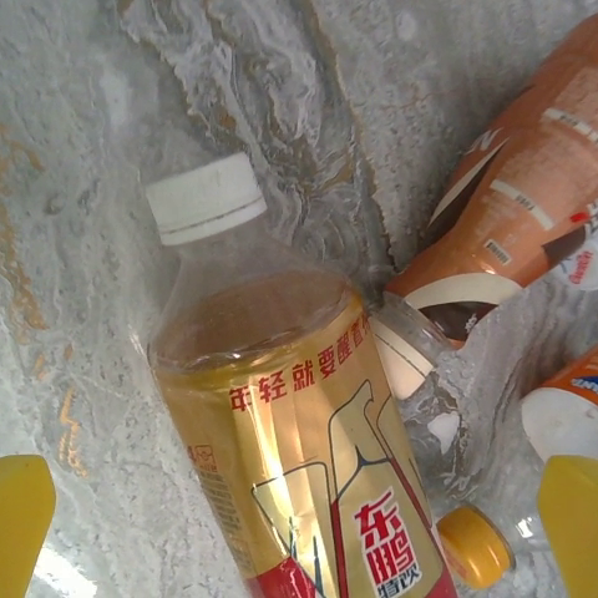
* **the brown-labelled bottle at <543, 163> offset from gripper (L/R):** right by 0.085 meters
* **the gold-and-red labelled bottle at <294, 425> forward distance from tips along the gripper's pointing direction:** 0.029 meters
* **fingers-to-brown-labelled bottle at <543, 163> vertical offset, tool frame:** up by 0.042 meters
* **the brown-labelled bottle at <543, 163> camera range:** 0.165 meters
